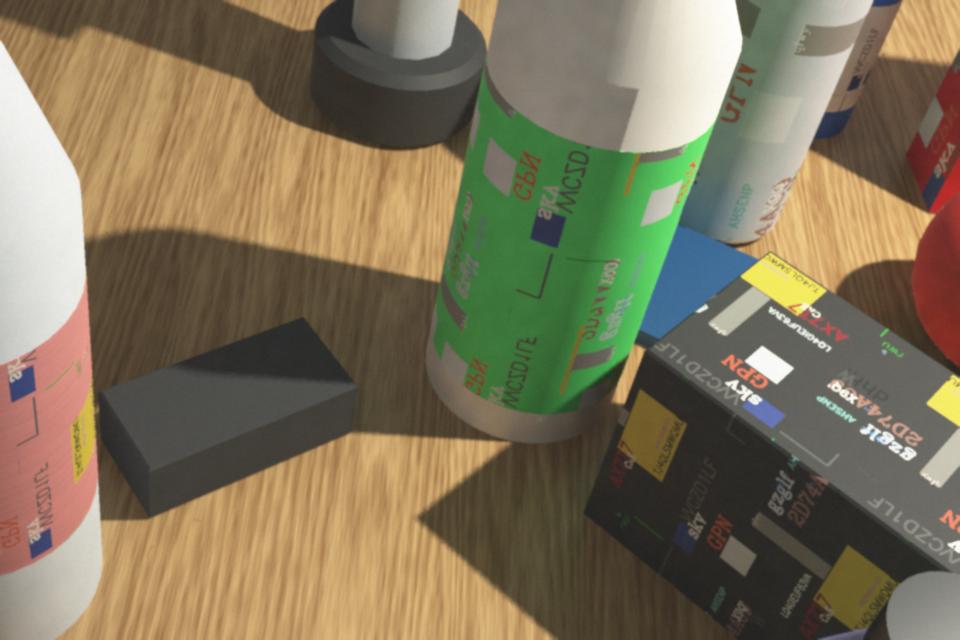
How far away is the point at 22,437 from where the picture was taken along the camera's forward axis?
0.297 meters

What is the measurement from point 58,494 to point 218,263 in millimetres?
162

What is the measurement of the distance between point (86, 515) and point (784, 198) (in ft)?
0.976

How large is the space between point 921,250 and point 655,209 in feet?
0.516

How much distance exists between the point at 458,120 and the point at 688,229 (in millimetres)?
102

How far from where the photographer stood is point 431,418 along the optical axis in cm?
43.8

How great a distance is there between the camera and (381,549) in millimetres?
399

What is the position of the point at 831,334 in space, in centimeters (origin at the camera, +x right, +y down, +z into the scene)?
(10.2, 0.4, 38.3)

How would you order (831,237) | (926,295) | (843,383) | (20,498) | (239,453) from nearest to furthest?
1. (20,498)
2. (843,383)
3. (239,453)
4. (926,295)
5. (831,237)

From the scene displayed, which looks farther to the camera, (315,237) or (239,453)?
(315,237)

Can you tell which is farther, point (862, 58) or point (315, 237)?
point (862, 58)

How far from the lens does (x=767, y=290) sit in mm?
392

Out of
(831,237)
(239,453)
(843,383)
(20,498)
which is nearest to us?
(20,498)

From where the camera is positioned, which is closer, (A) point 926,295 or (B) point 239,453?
(B) point 239,453

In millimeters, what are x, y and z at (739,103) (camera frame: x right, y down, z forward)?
(93, -78, 476)

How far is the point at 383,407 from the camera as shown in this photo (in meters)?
0.438

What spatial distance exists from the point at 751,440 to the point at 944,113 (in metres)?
0.265

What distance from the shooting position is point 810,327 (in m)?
0.384

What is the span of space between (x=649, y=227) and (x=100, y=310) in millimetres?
191

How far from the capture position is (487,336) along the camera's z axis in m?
0.410

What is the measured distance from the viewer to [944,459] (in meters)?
0.356

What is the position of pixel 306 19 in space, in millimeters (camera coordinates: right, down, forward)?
(-77, -133, 586)

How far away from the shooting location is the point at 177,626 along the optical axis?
1.213 ft
